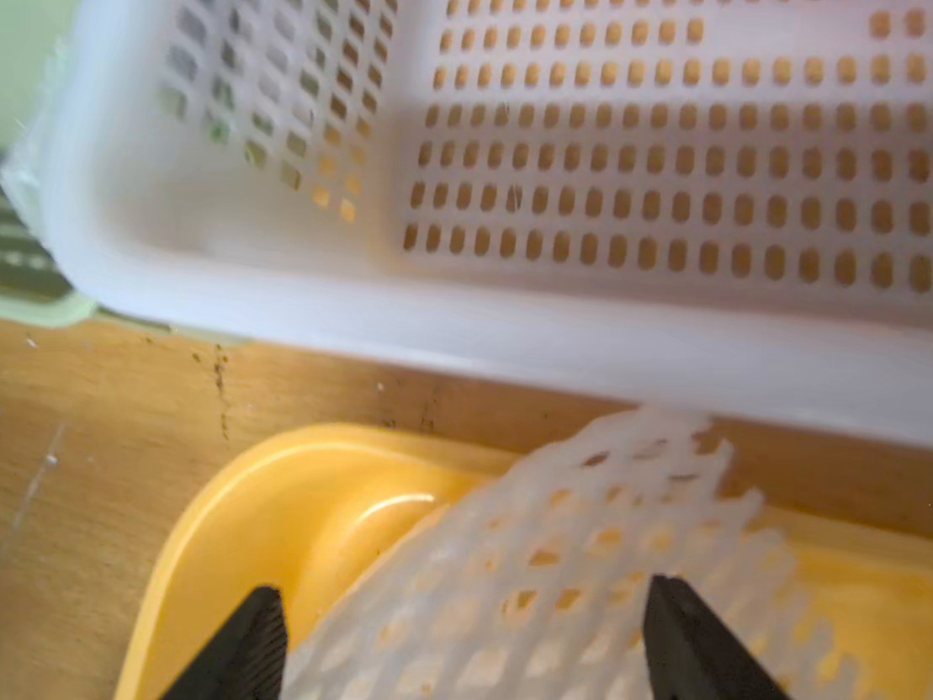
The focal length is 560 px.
Depth-wise, along the approach, the yellow tray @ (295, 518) lies in front of the fingers by 6.0cm.
Centering the claw on the white basket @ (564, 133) means moving it 3.9cm to the right and 4.4cm up.
Compared with the jaws, the yellow tray is off to the left.
The remaining forward travel before the fingers are even with the white basket is 14.7cm.
